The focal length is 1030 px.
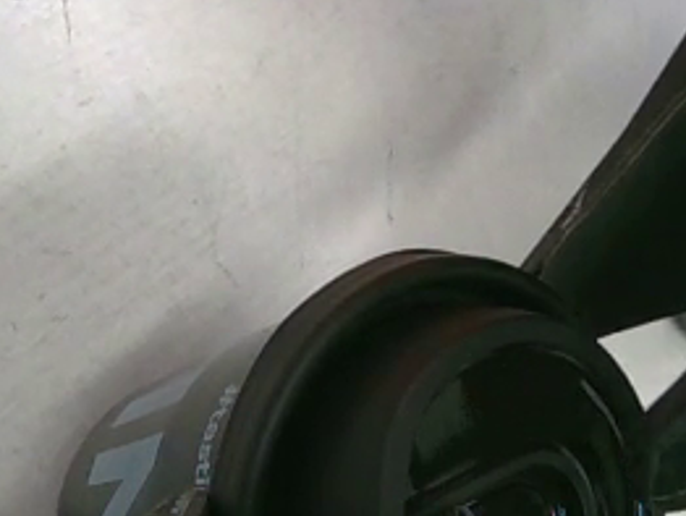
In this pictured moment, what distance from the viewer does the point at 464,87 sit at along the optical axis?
0.315m

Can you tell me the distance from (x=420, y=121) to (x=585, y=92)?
7.8cm

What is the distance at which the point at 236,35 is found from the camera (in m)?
0.267

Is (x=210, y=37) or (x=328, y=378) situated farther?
(x=210, y=37)

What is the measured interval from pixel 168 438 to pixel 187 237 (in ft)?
0.290

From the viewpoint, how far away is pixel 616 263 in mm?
193

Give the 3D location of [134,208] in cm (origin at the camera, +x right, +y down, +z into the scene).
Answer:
(-4.8, -1.1, 24.0)

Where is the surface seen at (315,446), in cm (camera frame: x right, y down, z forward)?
(-0.4, 2.5, 13.5)

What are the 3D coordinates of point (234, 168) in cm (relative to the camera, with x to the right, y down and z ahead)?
(-2.7, -2.1, 25.9)

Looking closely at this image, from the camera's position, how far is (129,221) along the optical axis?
0.784 ft

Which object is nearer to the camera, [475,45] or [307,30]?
[307,30]

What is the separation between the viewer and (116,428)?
7.98 inches

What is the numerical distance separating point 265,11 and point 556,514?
0.165m

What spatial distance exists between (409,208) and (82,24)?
0.101 metres

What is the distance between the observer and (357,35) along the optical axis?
0.293 meters

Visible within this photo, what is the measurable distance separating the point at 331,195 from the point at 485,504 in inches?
5.56

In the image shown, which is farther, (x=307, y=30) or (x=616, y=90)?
(x=616, y=90)

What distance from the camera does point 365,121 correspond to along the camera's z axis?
28.9cm

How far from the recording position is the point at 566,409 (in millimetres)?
158

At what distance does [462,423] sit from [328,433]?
0.022 m

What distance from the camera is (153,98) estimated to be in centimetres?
24.9

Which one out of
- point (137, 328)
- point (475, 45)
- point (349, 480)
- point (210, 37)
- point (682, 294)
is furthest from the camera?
point (475, 45)

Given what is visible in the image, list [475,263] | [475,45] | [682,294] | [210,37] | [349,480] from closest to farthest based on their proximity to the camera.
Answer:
[349,480], [475,263], [682,294], [210,37], [475,45]
